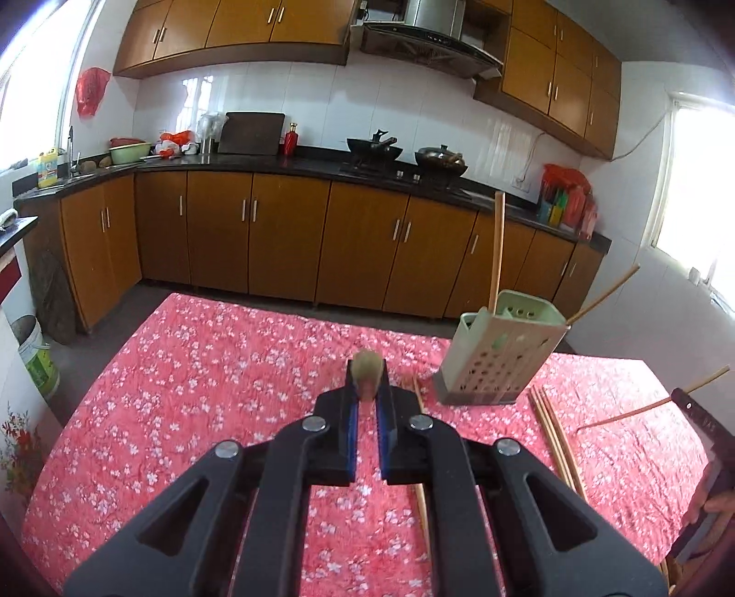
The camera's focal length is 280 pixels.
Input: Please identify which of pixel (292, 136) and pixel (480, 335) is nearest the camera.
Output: pixel (480, 335)
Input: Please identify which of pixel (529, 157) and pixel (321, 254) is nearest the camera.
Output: pixel (321, 254)
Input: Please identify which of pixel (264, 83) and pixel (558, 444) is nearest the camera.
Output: pixel (558, 444)
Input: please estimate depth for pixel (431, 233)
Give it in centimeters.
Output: 140 centimeters
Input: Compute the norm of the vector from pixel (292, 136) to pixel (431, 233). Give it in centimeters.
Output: 105 centimeters
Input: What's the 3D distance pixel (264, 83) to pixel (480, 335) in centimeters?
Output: 199 centimeters
